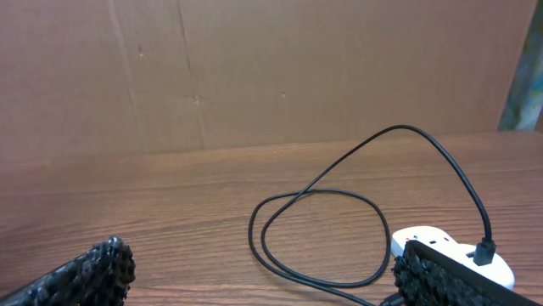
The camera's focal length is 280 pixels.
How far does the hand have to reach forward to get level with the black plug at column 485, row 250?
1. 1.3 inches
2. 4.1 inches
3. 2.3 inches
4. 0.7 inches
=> 2.
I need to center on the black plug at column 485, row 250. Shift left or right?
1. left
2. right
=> 2.
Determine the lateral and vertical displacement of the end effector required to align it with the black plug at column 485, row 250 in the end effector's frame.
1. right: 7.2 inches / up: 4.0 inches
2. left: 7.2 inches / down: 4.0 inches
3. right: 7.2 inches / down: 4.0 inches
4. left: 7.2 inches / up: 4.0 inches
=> 3.
